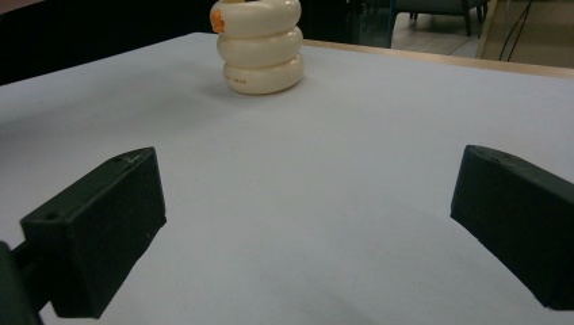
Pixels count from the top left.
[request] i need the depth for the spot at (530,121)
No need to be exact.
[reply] It's about 0.25 meters away.
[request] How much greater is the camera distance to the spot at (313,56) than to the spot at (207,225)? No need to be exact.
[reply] About 0.27 meters further away.
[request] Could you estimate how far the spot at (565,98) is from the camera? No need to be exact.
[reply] 0.27 meters from the camera.
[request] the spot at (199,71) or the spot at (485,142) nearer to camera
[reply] That would be the spot at (485,142).
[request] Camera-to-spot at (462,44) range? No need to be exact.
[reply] Approximately 2.71 meters.
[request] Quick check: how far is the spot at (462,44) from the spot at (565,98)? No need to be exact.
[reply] My estimate is 2.99 meters.
